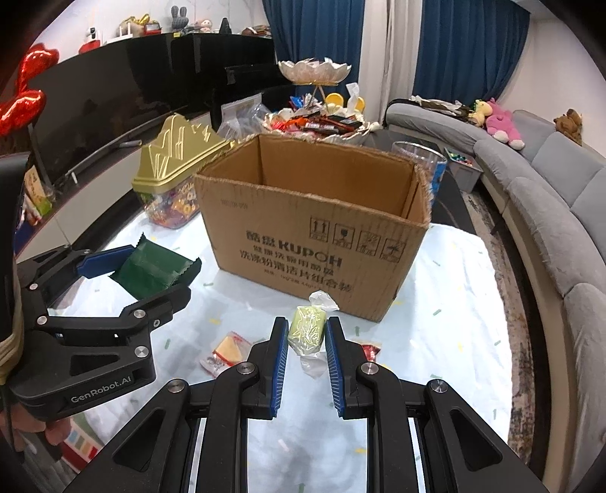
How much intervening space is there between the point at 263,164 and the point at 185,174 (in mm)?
146

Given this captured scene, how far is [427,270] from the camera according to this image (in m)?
0.327

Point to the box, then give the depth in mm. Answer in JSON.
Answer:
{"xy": [314, 231], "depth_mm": 201}

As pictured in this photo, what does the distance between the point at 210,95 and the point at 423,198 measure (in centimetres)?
185.1

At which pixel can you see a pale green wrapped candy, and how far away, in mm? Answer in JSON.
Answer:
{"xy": [307, 330], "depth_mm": 114}

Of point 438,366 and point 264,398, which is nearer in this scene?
point 264,398

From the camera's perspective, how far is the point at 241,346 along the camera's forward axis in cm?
24.0

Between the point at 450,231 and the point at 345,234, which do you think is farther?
the point at 450,231

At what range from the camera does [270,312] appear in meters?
0.280

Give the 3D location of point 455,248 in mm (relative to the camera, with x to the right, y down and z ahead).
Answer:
(267, -22, 358)

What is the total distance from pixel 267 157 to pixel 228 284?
196 mm

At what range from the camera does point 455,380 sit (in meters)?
0.209

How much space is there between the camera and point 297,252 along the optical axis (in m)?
0.229

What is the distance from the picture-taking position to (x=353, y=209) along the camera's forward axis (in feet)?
0.561

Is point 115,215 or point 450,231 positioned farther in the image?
point 115,215

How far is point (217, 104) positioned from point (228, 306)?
1.790 m

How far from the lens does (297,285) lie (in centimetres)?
27.3

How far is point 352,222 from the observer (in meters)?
0.179

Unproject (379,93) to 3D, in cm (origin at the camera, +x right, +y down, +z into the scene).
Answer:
(75.5, -173.5, 188.1)
